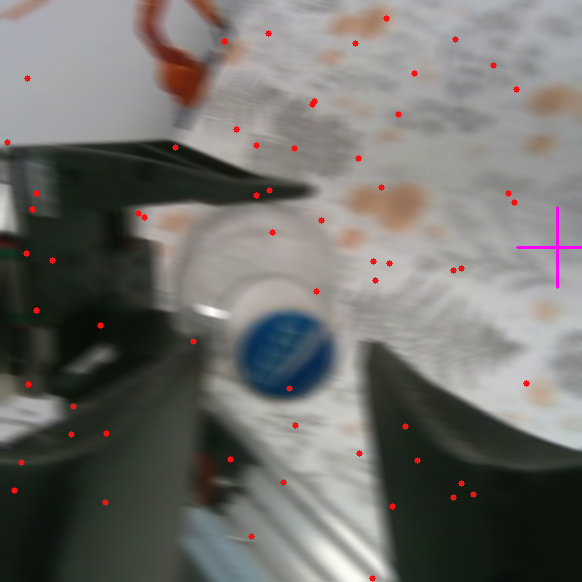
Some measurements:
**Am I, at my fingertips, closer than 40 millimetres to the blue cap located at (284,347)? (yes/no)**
yes

